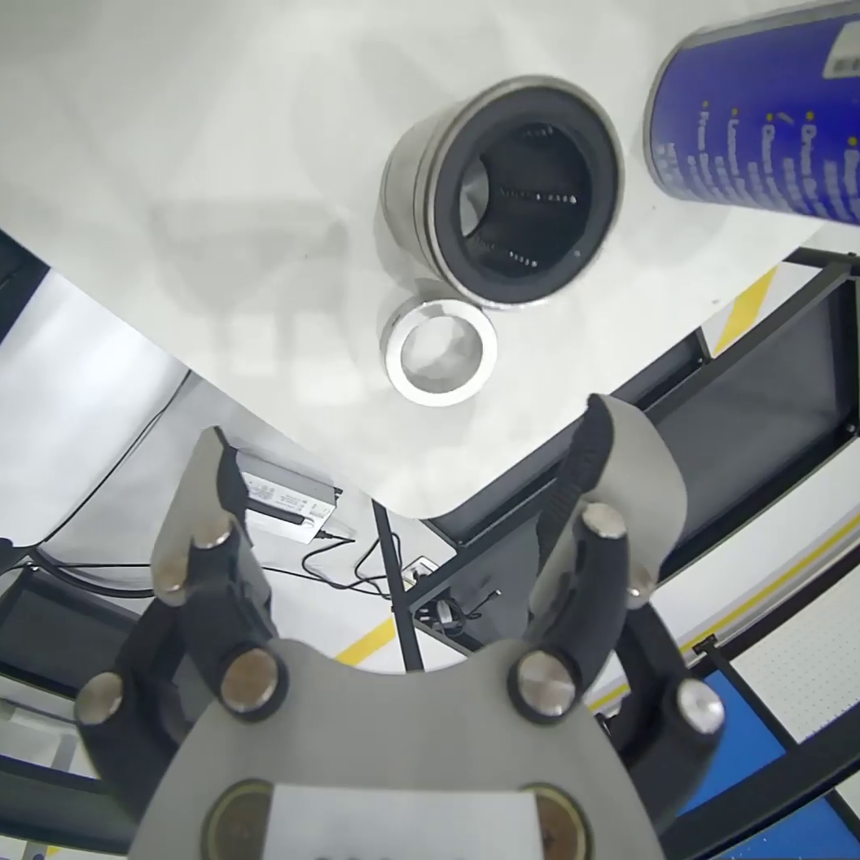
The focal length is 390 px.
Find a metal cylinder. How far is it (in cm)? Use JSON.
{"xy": [502, 192], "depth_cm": 14.0}
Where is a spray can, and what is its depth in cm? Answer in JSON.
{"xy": [773, 81], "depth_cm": 9.6}
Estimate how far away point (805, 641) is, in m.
1.75
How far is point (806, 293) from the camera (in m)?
0.47
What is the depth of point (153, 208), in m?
0.13
